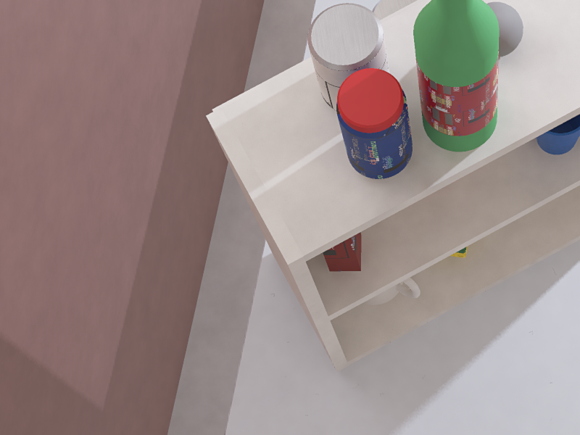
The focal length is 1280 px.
Measure the jar seen at (375, 123) to the can seen at (345, 46), straight line. -> roughly 0.3 ft
what depth is the can seen at (345, 46) at -> 4.1 ft, roughly.
For this image, is the jar seen at (375, 123) less than 2 ft away from the camera? -> nope
Which of the spot at pixel (410, 69) or the spot at pixel (201, 137) is the shorter distance from the camera? -> The spot at pixel (410, 69), I think.
Tell me how far it is between the spot at pixel (386, 320) and the spot at pixel (90, 378). -> They're about 1.6 ft apart.
Which of these two is further from the camera: the spot at pixel (115, 27), the spot at pixel (558, 127)? -> It's the spot at pixel (115, 27).
Along the viewing direction, how far away is the spot at pixel (371, 352)? -> Maybe 5.6 ft.
The spot at pixel (386, 320) is how far from the camera? -> About 5.6 ft.
